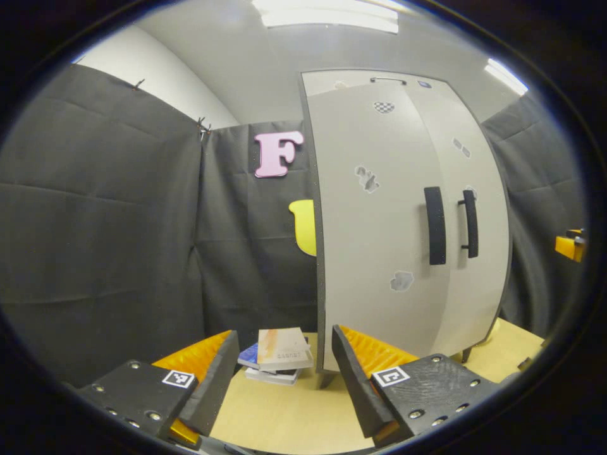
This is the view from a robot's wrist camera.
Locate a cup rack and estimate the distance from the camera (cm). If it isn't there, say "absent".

absent

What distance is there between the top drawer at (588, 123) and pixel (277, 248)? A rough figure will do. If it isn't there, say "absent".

absent

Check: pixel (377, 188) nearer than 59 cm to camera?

Yes.

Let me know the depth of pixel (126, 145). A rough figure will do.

Around 61 cm.

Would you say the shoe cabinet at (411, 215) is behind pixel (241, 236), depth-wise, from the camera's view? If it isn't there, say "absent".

No.

